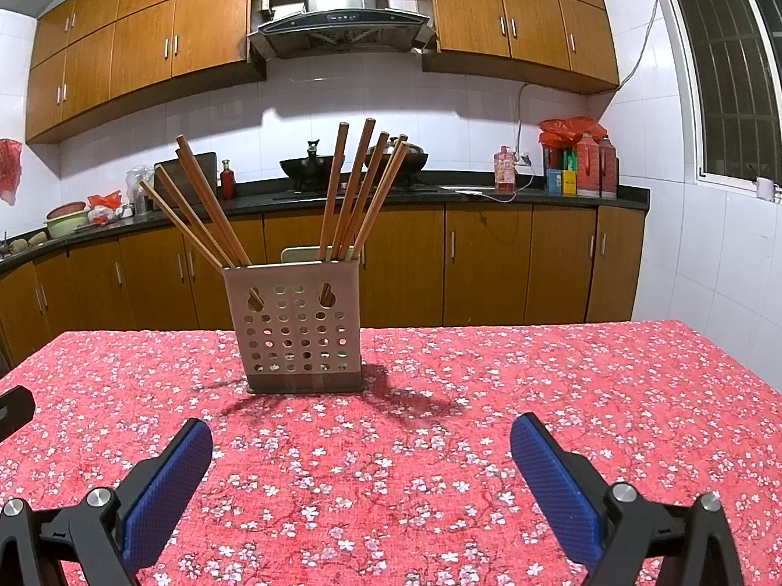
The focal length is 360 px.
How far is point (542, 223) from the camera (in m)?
1.450
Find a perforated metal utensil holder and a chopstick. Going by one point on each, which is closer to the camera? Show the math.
Perforated metal utensil holder: at (299, 343), depth ≈ 35.9 cm
Chopstick: at (186, 156), depth ≈ 25.0 cm
Comparison: 25.0 < 35.9
Answer: chopstick
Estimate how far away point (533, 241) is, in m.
1.482
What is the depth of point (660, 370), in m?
0.360
